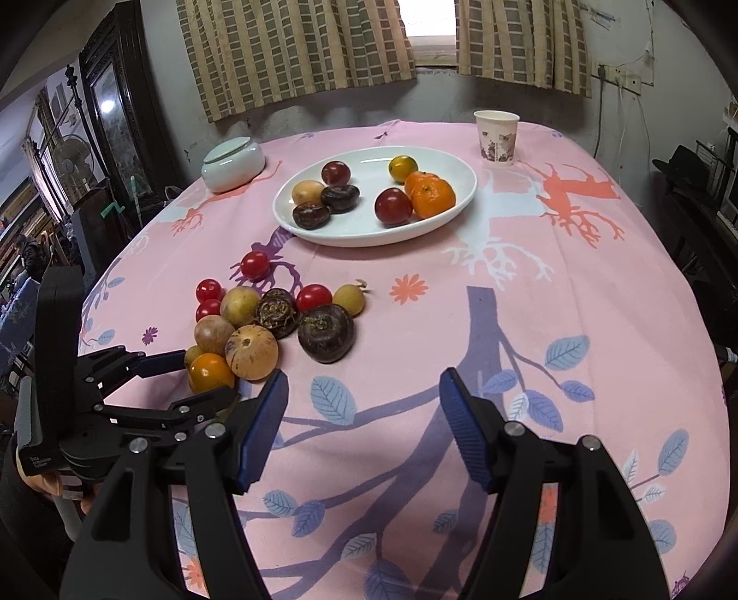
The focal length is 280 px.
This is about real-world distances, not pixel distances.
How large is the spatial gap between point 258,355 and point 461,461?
0.502 feet

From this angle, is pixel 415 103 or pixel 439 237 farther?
pixel 415 103

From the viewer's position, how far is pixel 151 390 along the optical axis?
0.212 m

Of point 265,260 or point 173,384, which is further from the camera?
point 265,260

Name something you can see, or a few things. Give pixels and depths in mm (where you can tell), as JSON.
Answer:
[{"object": "pale green lidded ceramic jar", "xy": [233, 164], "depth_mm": 459}, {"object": "paper cup", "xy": [497, 137], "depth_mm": 336}, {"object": "white oval plate", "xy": [461, 203]}]

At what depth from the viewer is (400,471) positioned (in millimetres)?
147

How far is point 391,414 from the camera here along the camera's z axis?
0.174 m

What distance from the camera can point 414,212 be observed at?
303 millimetres

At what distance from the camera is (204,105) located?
0.890 metres

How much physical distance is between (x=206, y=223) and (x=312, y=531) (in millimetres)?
452

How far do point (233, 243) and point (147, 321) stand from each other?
155 millimetres

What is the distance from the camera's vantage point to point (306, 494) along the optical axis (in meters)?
0.143

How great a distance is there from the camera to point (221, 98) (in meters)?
0.899

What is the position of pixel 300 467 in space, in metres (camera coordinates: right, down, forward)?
(-0.042, 0.106, 0.157)

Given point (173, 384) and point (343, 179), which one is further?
point (343, 179)

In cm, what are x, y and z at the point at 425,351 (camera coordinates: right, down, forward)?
(4.3, 3.6, 20.0)

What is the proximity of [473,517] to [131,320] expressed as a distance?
1.391ft

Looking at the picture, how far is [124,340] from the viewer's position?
26.3 centimetres
